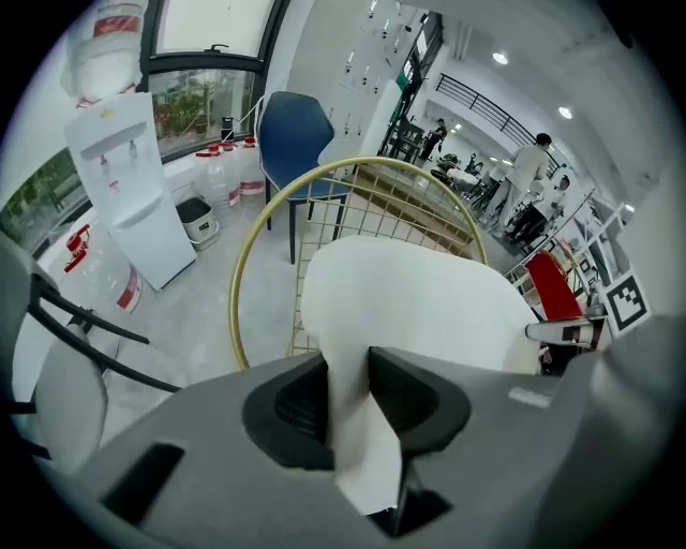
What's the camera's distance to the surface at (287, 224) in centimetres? 109.3 centimetres
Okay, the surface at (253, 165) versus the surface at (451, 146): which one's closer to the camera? the surface at (253, 165)
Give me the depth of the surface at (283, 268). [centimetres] 87.9 centimetres
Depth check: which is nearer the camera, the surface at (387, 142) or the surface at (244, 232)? the surface at (244, 232)
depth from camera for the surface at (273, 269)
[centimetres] 85.6 centimetres
